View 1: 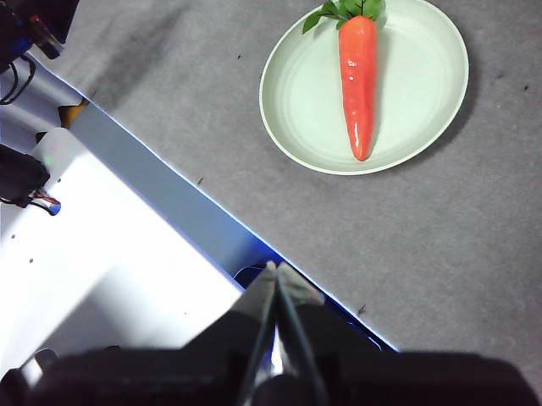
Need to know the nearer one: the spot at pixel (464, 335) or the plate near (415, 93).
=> The spot at pixel (464, 335) is closer to the camera.
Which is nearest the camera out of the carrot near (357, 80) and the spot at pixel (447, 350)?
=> The nearer one is the spot at pixel (447, 350).
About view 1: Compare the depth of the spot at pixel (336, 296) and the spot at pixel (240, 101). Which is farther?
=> The spot at pixel (240, 101) is the farther one.
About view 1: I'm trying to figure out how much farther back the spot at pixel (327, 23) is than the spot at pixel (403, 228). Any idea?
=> 85 millimeters more distance.
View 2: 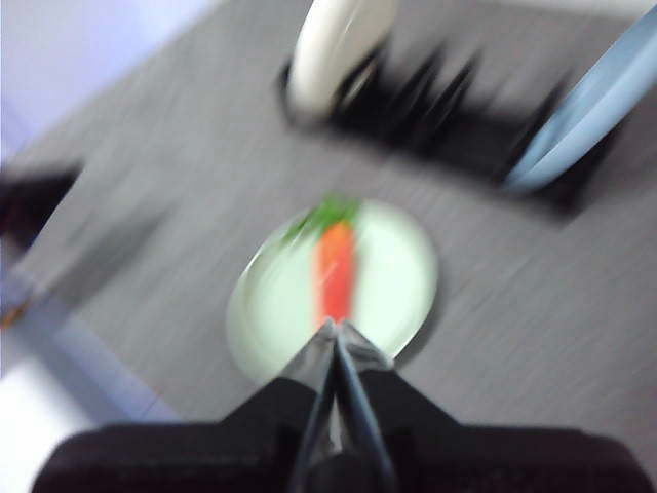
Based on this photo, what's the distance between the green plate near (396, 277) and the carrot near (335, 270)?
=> About 65 millimeters apart.
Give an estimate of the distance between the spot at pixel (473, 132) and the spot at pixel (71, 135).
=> About 640 millimeters, straight-line.
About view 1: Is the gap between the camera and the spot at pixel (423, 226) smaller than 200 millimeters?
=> No
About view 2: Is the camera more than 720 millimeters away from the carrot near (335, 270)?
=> No
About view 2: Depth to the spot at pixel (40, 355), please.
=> Estimated at 513 millimeters.
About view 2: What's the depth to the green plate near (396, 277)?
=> 480 millimeters, roughly.
